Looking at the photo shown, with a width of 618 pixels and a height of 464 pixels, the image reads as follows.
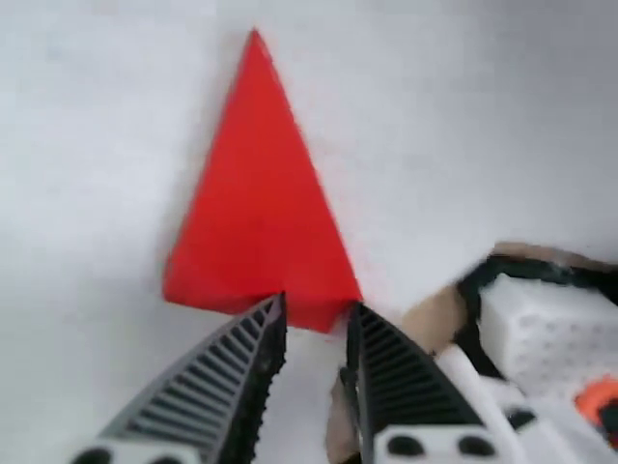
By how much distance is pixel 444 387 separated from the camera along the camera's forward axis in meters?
0.09

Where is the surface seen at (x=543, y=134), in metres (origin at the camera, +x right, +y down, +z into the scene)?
(0.067, -0.025, 0.120)

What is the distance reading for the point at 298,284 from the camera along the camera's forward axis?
0.417 ft

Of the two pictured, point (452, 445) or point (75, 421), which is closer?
point (452, 445)

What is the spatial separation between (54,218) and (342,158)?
0.228 ft

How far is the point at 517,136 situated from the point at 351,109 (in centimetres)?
4.9

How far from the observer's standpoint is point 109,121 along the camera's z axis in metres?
0.09

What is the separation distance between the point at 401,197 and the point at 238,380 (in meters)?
0.06

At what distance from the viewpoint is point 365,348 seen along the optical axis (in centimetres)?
10.8

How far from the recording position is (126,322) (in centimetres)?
12.5

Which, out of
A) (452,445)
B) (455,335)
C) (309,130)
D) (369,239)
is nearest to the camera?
(452,445)

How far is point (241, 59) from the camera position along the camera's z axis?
9.1 centimetres

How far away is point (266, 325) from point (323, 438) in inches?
4.02

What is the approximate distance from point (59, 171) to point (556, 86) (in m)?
0.12

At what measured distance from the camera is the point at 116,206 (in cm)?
10.4

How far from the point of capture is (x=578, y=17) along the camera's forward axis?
0.338 ft

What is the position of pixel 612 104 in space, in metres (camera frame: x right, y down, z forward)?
(0.086, -0.033, 0.120)

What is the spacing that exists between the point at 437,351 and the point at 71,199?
0.434ft

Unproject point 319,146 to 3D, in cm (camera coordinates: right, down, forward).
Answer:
(0.5, -1.9, 10.7)

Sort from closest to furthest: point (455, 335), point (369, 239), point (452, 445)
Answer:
point (452, 445), point (369, 239), point (455, 335)

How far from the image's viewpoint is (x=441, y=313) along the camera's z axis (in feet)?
0.50

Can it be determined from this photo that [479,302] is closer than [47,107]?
No

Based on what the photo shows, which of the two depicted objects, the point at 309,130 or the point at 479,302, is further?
the point at 479,302
